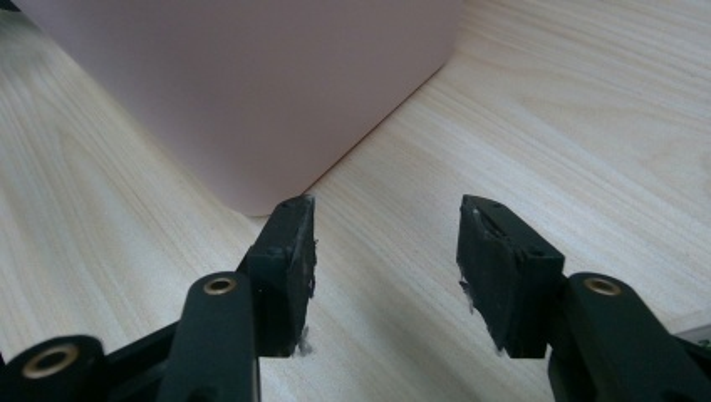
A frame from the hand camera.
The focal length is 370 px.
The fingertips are 37mm off the table.
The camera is 138mm above the table.
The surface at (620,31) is 0mm above the table.
